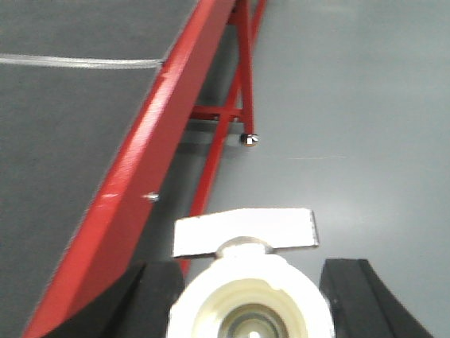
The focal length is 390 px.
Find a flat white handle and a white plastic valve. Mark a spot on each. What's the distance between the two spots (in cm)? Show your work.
Flat white handle: at (246, 231), depth ≈ 20.4 cm
White plastic valve: at (247, 295), depth ≈ 12.2 cm
Gap in the image plane ≈ 0.8 cm
Depth gap = 20.4 - 12.2 = 8.2 cm
Distance = √(gap in the image plane² + depth gap²) = √(0.8² + 8.2²) = 8.2 cm
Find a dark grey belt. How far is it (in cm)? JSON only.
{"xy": [71, 120], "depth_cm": 55.3}
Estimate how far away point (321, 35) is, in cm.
218.4
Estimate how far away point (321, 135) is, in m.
1.64
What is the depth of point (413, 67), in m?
1.93
